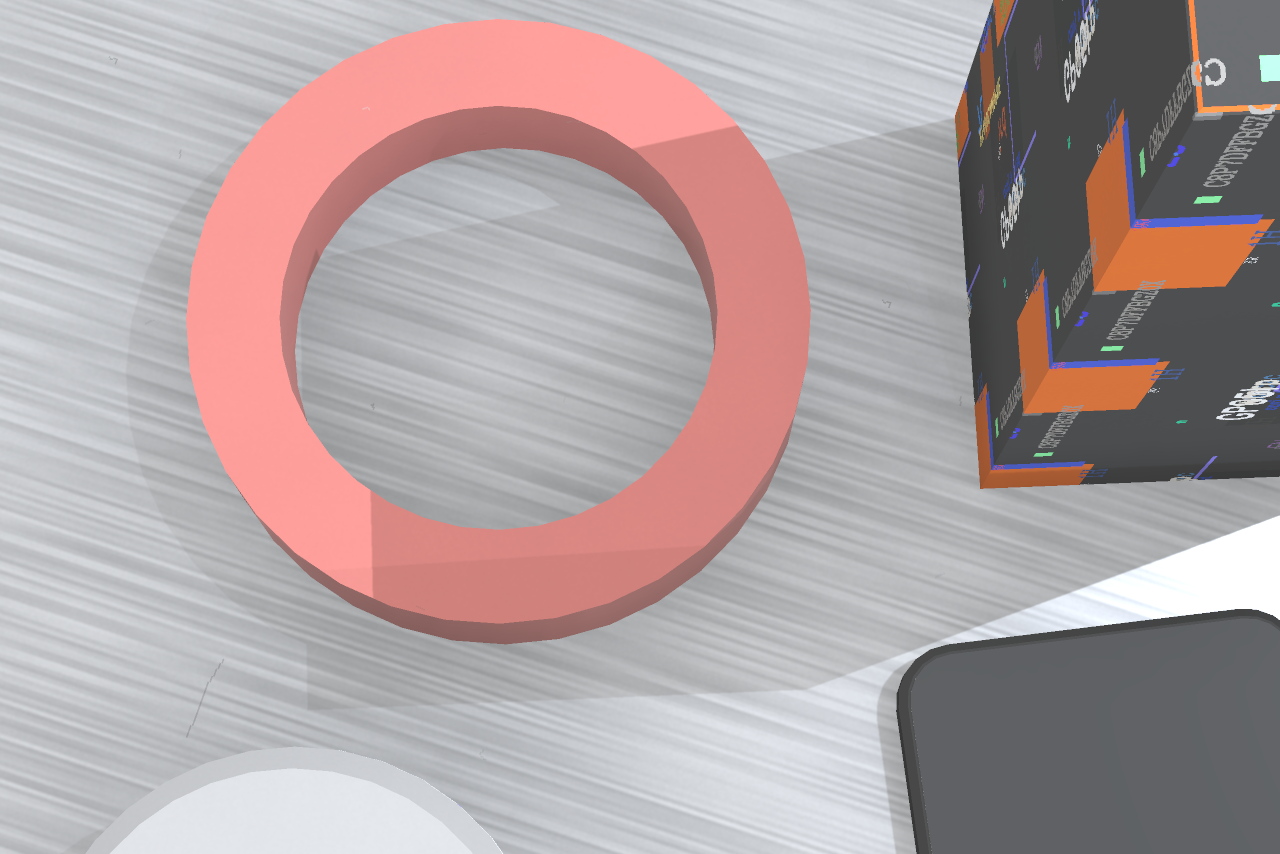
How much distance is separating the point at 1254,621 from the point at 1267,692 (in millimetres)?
13

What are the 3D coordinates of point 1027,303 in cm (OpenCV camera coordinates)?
(6.1, -1.9, 46.2)

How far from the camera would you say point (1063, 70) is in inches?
16.44

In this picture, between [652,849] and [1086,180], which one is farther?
[652,849]

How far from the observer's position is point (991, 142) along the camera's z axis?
0.50 meters

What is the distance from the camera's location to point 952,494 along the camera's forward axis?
53.1cm

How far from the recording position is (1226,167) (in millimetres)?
346

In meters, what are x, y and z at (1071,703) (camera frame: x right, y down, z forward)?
(0.075, 0.048, 0.515)

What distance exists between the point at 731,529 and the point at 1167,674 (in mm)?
80

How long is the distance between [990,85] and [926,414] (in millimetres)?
68

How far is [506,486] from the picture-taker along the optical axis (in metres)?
0.53

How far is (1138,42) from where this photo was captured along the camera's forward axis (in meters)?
0.36

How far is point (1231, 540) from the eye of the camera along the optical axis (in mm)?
529

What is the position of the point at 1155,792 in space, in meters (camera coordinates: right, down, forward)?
(0.089, 0.063, 0.511)

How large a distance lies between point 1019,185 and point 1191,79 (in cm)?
13.7

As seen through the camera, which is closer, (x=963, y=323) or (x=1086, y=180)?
(x=1086, y=180)

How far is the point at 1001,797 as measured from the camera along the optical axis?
0.51m

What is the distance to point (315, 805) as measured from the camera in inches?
19.05

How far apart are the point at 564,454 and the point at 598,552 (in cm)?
3.3

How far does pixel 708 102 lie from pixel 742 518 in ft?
0.24
